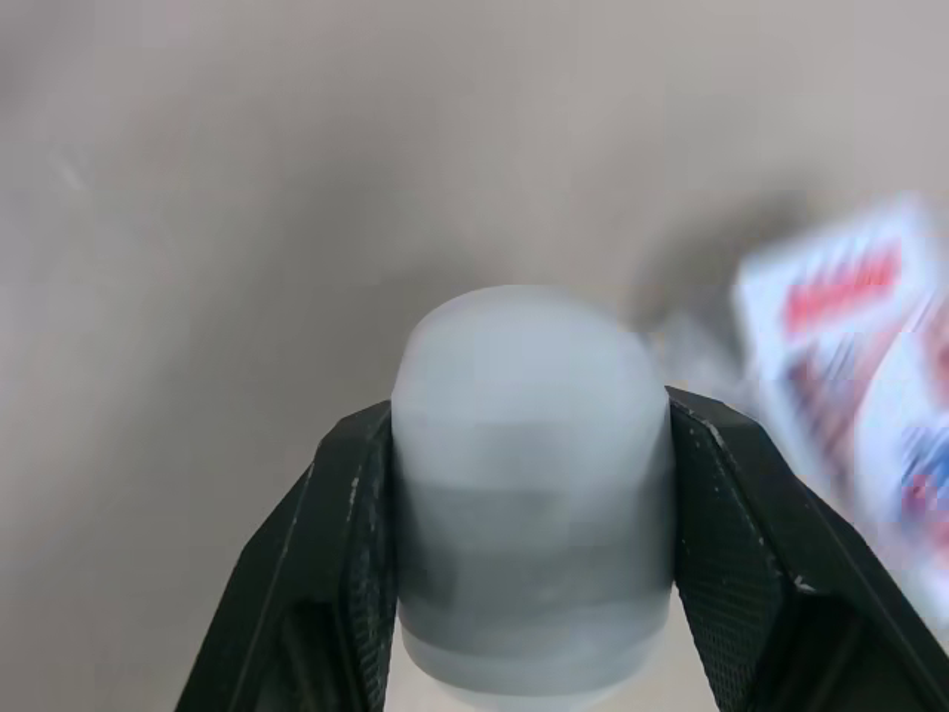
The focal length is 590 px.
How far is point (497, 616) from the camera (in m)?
0.075
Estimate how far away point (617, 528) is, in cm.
7.5
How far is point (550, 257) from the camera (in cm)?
13.8
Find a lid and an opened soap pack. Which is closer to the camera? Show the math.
Lid: at (527, 491), depth ≈ 7.3 cm
Opened soap pack: at (875, 340), depth ≈ 11.6 cm
Depths: 7.3 < 11.6
Closer to the camera: lid
